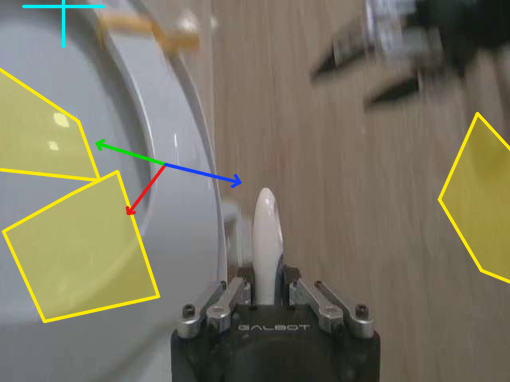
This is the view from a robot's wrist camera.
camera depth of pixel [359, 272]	53.6 centimeters.
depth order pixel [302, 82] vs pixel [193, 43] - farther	Pixel [302, 82].
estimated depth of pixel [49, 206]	27.9 centimeters.
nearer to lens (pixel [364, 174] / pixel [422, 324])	Pixel [422, 324].
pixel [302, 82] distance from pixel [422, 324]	47.8 centimeters.
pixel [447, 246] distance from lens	43.5 centimeters.
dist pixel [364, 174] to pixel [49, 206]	52.4 centimeters.
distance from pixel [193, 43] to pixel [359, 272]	45.0 centimeters.
